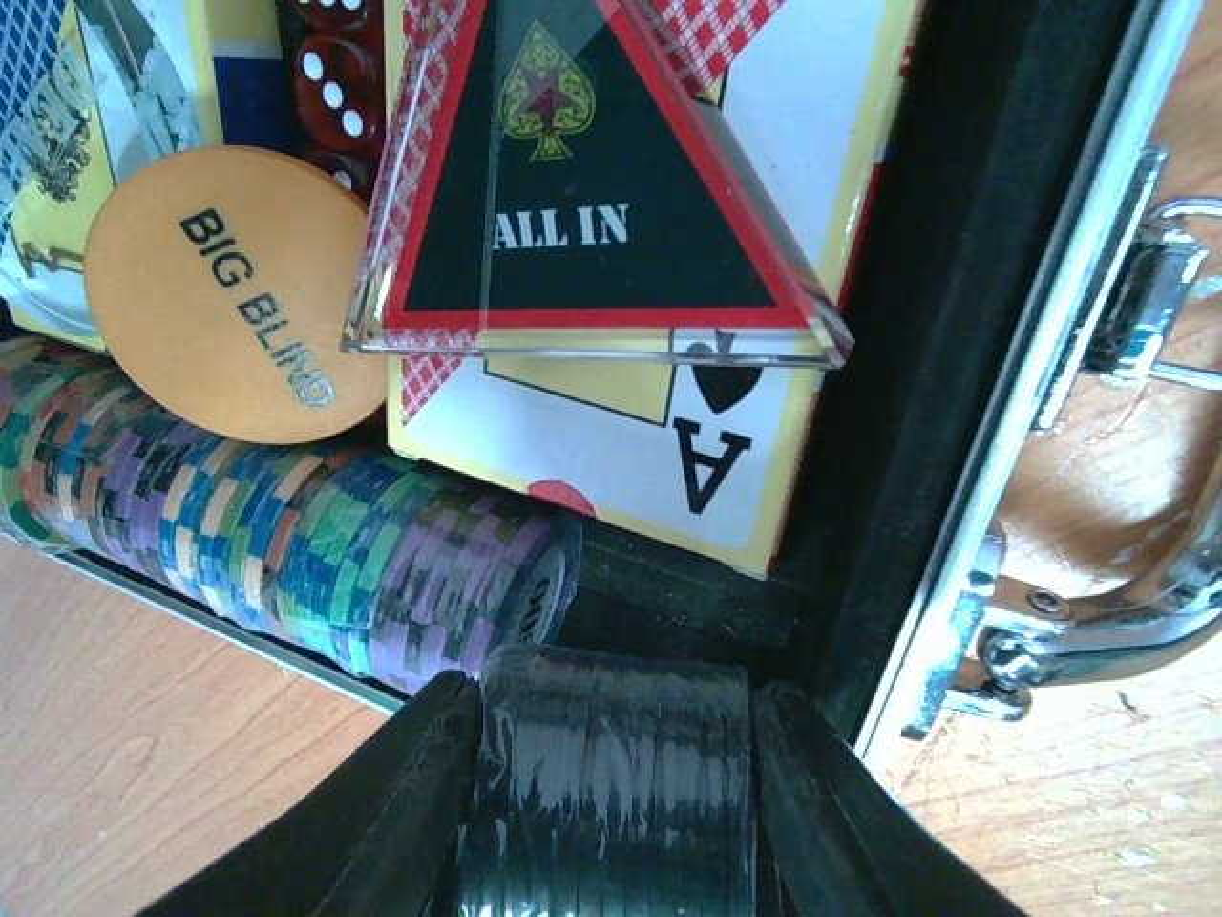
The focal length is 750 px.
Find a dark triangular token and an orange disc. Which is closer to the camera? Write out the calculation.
Dark triangular token: pixel (587, 201), depth ~ 8.9 cm
Orange disc: pixel (222, 256), depth ~ 11.1 cm
Depths: 8.9 < 11.1
Answer: dark triangular token
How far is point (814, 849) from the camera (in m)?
0.063
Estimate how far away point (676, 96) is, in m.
0.081
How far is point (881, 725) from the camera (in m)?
0.101
